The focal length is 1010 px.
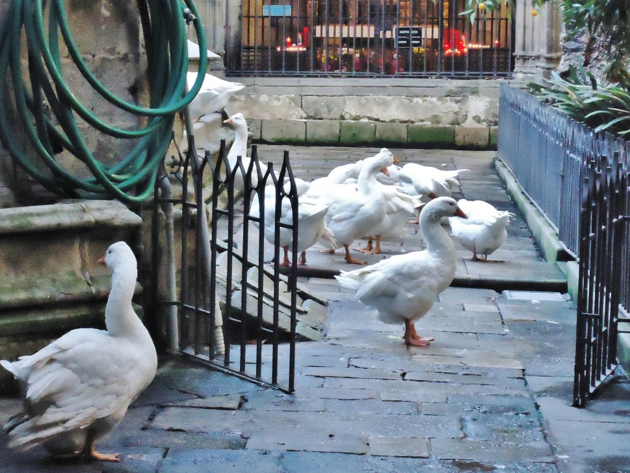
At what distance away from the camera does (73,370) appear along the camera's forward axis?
428 cm

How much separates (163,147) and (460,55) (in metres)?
15.0

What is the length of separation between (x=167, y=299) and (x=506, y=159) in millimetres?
10414

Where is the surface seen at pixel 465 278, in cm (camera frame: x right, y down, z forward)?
(130, 36, 873)

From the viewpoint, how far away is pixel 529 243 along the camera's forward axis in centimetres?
1046

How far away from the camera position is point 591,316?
5.46 meters

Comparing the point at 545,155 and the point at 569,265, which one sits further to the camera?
the point at 545,155

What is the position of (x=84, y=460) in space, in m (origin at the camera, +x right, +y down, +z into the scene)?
(-1.01, 0.98, 4.44)

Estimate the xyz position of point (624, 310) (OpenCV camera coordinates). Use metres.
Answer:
(1.98, 0.47, 6.48)

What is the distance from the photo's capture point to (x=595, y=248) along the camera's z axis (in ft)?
18.7

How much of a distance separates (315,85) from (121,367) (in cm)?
1535

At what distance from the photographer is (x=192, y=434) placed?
4857 mm

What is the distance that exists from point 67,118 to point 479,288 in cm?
440

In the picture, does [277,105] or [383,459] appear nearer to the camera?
[383,459]

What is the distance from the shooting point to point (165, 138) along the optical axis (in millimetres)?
6041

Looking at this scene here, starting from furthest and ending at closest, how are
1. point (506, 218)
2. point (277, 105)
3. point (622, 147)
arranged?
1. point (277, 105)
2. point (506, 218)
3. point (622, 147)

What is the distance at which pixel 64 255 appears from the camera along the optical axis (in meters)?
5.51

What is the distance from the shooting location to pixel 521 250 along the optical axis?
10096 mm

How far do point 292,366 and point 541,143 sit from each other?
6.80m

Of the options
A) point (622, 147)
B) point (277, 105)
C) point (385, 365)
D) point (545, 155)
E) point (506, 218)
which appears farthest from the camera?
point (277, 105)

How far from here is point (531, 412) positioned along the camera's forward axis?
5366mm

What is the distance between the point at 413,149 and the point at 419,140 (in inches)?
14.0

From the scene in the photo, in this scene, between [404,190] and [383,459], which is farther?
[404,190]
